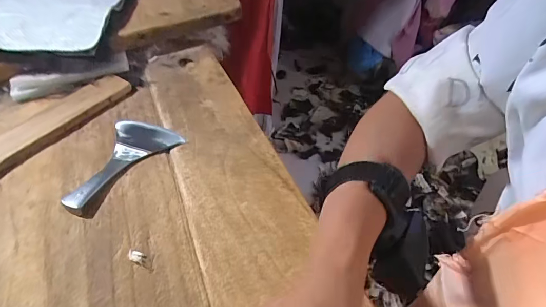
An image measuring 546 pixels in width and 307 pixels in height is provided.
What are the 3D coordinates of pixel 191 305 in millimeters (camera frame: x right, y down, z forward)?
(-66, 123, 290)

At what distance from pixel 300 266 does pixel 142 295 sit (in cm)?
13.4

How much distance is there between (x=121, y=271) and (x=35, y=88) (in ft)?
0.992

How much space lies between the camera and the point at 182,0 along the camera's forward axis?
0.608m

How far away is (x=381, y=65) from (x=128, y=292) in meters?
1.689

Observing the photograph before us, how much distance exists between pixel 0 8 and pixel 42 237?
0.434 metres

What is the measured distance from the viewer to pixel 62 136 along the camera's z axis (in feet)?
1.416

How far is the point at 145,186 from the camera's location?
378 millimetres

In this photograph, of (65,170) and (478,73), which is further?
(65,170)

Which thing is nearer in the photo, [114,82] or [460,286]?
[460,286]

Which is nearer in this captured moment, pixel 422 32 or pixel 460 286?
pixel 460 286

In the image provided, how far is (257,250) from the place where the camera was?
32.0 centimetres

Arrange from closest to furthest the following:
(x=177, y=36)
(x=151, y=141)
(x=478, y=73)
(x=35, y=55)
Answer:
1. (x=478, y=73)
2. (x=151, y=141)
3. (x=35, y=55)
4. (x=177, y=36)

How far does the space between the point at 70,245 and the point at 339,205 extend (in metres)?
0.253

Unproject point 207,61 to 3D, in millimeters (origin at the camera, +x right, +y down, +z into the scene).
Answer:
(-96, -135, 533)

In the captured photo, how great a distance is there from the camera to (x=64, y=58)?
47.9 centimetres

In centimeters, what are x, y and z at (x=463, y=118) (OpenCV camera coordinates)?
(14.2, -2.6, 27.1)

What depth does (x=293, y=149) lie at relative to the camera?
5.396ft

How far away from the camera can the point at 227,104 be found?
46.6 cm

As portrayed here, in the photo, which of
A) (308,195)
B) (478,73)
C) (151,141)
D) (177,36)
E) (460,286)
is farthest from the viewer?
(308,195)

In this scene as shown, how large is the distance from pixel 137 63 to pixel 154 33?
0.054 m

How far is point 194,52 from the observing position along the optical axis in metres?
0.548

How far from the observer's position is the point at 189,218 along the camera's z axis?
34.8 cm
